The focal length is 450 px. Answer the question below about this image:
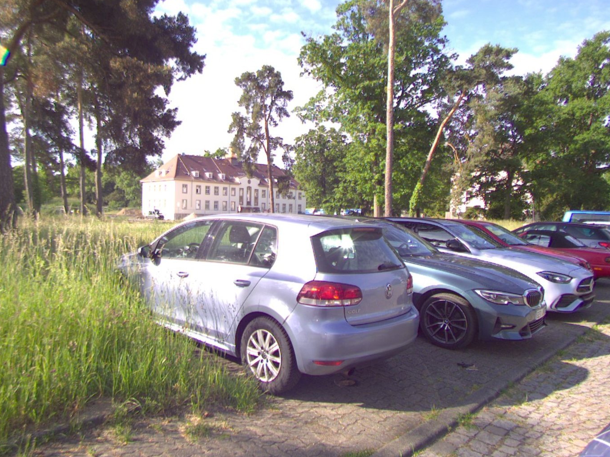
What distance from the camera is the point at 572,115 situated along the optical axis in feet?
247

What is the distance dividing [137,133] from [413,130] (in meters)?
48.6

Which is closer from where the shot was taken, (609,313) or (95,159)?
(609,313)

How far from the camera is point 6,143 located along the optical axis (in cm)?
1042

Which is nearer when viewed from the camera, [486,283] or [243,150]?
[486,283]

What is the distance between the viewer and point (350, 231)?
398 cm

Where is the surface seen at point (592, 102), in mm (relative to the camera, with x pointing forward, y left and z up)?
(62739, -36923, 15813)

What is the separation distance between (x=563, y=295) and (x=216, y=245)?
18.4 ft

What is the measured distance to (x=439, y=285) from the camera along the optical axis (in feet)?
18.2

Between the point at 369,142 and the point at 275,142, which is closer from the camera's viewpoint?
the point at 369,142

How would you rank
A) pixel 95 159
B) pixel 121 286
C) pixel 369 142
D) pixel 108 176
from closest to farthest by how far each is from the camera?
pixel 121 286 → pixel 95 159 → pixel 108 176 → pixel 369 142

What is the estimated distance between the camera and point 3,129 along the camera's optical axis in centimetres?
1033

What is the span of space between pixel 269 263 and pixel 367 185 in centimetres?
5084

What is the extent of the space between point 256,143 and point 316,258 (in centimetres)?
6078

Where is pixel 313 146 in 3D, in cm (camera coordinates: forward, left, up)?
(7882, -122, 1383)

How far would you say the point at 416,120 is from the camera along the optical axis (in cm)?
5340

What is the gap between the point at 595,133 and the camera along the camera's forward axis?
65460mm

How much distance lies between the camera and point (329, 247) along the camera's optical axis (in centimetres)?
365

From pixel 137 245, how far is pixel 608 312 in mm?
7682

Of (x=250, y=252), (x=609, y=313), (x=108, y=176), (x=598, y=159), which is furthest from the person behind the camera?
(x=598, y=159)

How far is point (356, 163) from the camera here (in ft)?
178

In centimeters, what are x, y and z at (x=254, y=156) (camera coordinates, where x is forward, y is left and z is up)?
(6279, 732, 991)

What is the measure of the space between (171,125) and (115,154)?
4.84ft
